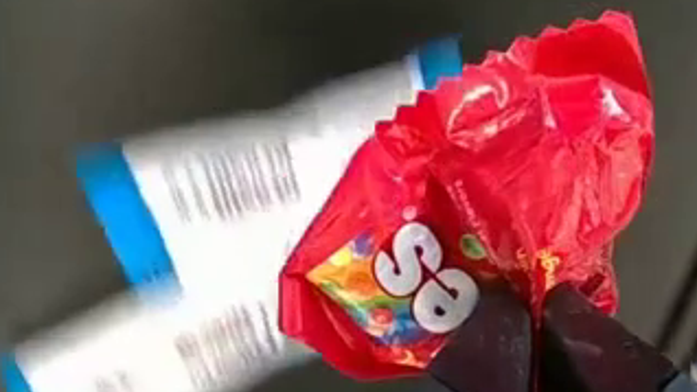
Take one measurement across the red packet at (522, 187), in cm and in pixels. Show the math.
Physical size ≈ 5.7 cm
Edges: (288, 260), (652, 147)
Apparent size = √((652 − 288)² + (260 − 147)²) = 381 px
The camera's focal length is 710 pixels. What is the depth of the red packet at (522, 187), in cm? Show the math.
Depth = focal length × physical size / apparent size = 710 × 5.7 / 381 = 10.6 cm
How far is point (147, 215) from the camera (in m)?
0.179
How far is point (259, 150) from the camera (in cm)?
17.5
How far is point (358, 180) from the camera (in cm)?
10.7
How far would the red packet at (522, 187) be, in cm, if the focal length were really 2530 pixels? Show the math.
Depth = focal length × physical size / apparent size = 2530 × 5.7 / 381 = 37.9 cm
